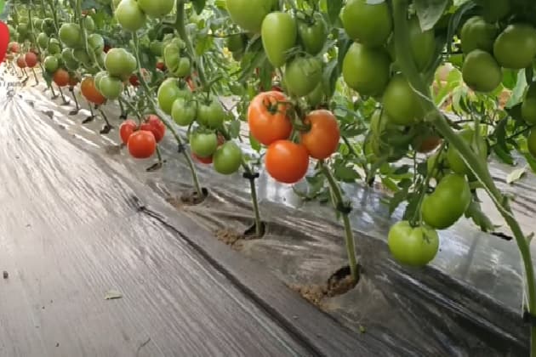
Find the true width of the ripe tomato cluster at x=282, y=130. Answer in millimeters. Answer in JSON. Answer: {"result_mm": 118}
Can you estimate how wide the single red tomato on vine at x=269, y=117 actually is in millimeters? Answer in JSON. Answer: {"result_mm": 67}
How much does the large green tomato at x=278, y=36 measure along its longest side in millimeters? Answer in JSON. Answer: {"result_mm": 61}
